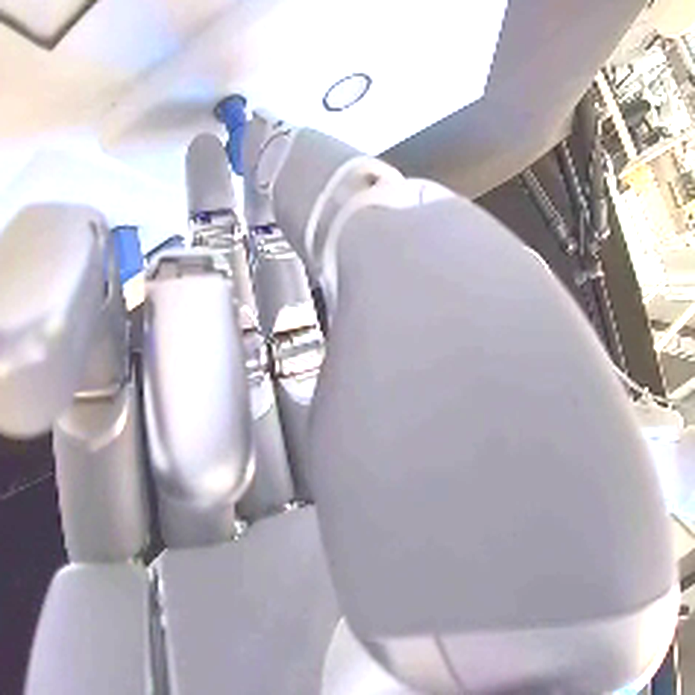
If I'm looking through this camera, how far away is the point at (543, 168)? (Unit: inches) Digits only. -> 24.6
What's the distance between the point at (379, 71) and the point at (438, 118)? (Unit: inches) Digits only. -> 3.9
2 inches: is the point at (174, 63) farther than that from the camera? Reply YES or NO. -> YES
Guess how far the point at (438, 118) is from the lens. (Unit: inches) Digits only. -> 9.1
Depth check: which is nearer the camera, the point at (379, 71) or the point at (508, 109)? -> point at (379, 71)
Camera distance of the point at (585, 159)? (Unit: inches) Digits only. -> 21.9
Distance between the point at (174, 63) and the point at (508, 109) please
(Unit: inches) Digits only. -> 10.9
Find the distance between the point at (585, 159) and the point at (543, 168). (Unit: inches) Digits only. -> 3.2
